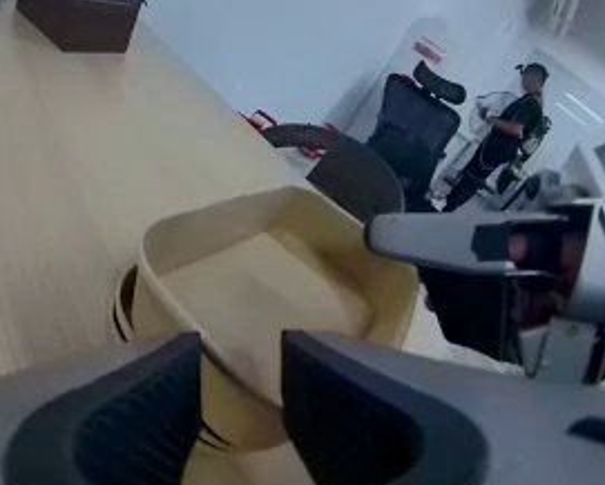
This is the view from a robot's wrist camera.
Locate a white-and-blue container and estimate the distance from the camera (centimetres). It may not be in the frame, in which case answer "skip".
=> skip
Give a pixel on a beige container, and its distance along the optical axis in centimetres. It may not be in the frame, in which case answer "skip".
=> [266, 287], 19.0 cm
